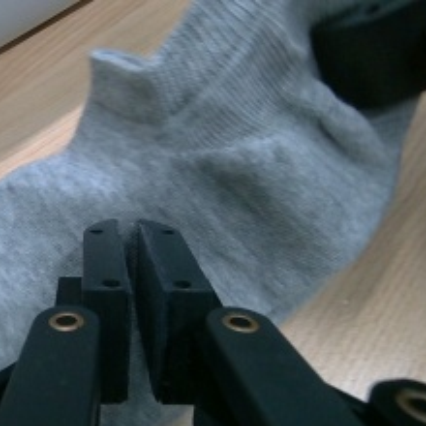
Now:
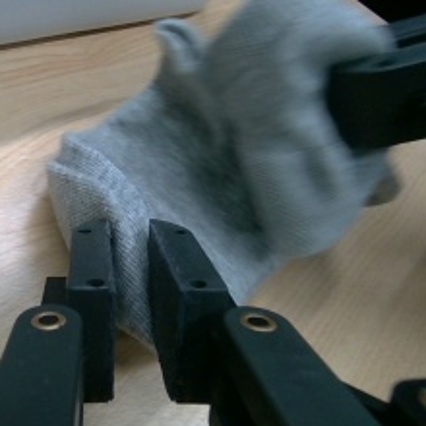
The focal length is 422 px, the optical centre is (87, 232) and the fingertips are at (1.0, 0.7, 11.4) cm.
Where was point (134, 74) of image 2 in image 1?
[36, 99]
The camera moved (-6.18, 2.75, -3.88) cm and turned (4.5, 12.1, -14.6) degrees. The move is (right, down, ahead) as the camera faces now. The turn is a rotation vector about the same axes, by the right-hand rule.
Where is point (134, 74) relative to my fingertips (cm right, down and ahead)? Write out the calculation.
In image 1: (36, 99)
Lens distortion: small
Corrected for the turn = (36, 99) rotated by (-4.5, -12.1, 14.6) degrees = (-22, 110)
Shift in x = -22 - 134 = -156 px
Pixels from centre = -22 - 87 = -109 px
Depth = (focal length × move right - pixels from centre × move ahead) / shift = (422 × (-6.18) - (-109) × (-3.88)) / (-156) = (-2607.96 - 422.92) / (-156) = -3030.88 / (-156) = 19.4 cm
Right of the camera = (x - centre x) × depth / focal length = (134 - 87) × 19.4 / 422 = 2.2 cm
Down from the camera = (y - centre y) × depth / focal length = (74 - 232) × 19.4 / 422 = -7.3 cm
From the fingertips = (right, down, depth) - fingertips = (2.2, -7.3, 19.4) - (1.0, 0.7, 11.4) = (1.2, -8.0, 8.0) cm
If I closed now, would that point be between the fingertips? no
